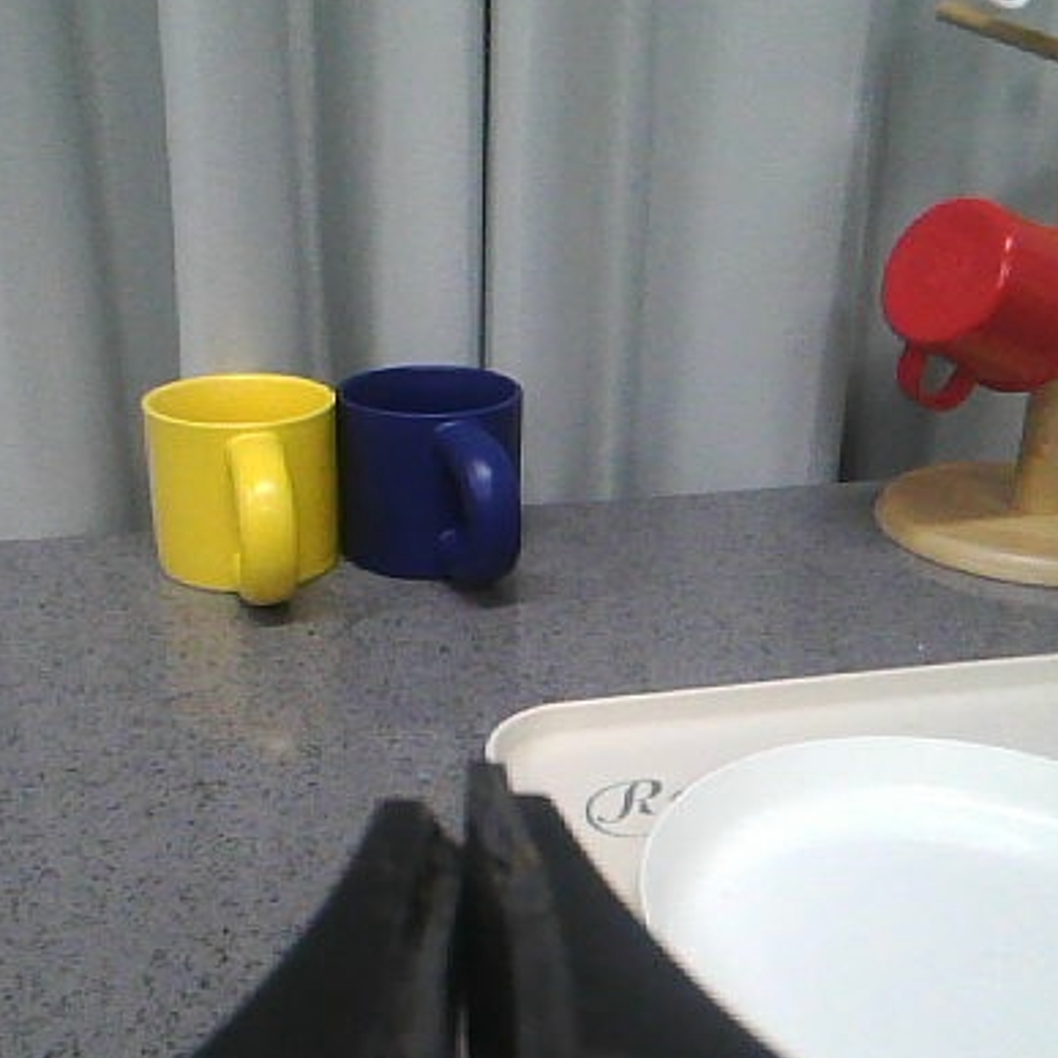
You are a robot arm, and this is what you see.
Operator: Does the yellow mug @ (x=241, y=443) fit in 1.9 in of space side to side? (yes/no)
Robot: no
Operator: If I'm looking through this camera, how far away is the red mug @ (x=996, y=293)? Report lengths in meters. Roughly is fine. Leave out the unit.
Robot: 0.55
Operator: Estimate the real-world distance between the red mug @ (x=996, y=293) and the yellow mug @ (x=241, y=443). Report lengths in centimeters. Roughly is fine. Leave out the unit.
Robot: 32
